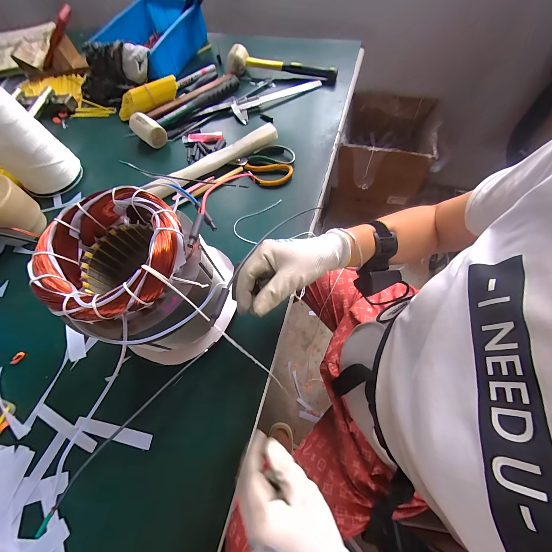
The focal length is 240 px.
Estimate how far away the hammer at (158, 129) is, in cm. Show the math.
Edge pixels: (130, 128), (239, 81)
True size parallel to the image plane ≈ 28.3 cm
Apparent size = sqrt((239 - 130)^2 + (128 - 81)^2) = 119 px
Distance = focal length * true size / apparent size = 240 * 28.3 / 119 = 57.1 cm
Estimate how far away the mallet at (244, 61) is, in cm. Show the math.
Edge pixels: (226, 57), (334, 84)
True size parallel to the image plane ≈ 28.2 cm
Apparent size = sqrt((334 - 226)^2 + (84 - 57)^2) = 111 px
Distance = focal length * true size / apparent size = 240 * 28.2 / 111 = 61.0 cm
